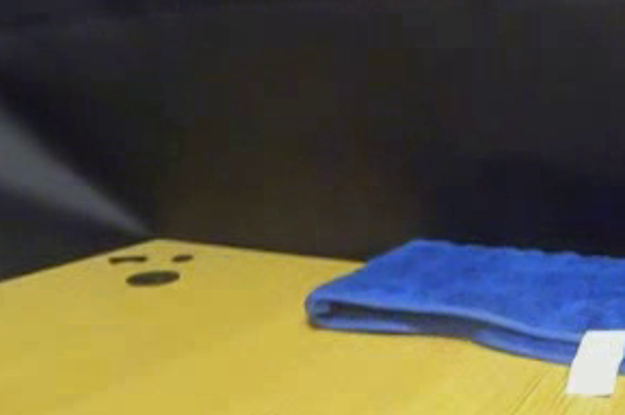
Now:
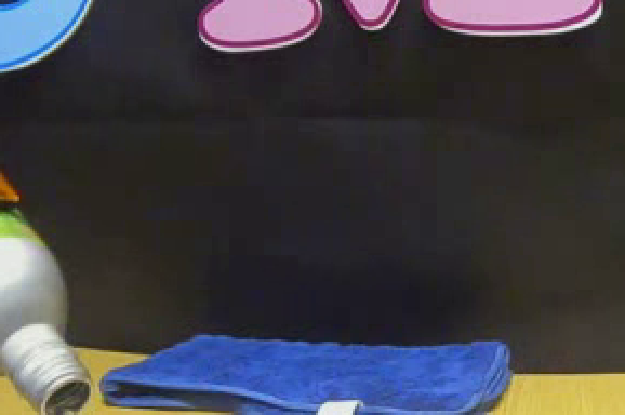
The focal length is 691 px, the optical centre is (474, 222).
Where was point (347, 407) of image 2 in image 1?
[615, 339]
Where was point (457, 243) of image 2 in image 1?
out of view
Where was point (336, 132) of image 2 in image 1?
[597, 14]
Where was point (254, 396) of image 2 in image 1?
[495, 321]
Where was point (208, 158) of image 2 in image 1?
[440, 41]
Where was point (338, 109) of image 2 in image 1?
out of view
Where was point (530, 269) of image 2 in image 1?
out of view
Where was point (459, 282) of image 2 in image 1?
out of view
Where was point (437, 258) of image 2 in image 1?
out of view
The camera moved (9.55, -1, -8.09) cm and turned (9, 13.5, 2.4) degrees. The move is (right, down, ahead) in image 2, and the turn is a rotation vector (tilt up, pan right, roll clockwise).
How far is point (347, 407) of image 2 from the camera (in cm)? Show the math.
Match in image 1: (615, 339)
Lens distortion: too large to triangulate
Depth by eye ≈ 54.3 cm
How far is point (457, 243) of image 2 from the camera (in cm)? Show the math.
Match in image 1: out of view, so can't triangulate
Depth by eye ≈ 65.7 cm
